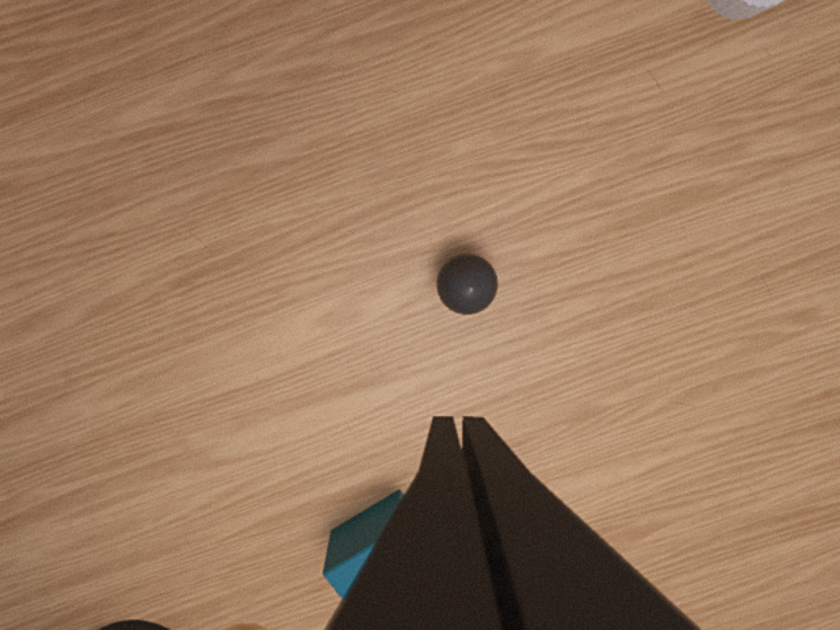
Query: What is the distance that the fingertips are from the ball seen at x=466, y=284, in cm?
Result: About 22.4 cm.
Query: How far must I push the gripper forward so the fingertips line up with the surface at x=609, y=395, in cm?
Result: About 26.9 cm.
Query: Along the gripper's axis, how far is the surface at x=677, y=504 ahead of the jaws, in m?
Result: About 0.272 m.
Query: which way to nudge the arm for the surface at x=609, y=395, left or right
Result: Right.
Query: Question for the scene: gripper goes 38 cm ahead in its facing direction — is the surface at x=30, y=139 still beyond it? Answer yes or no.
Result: No.
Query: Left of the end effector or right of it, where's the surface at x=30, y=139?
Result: Left.
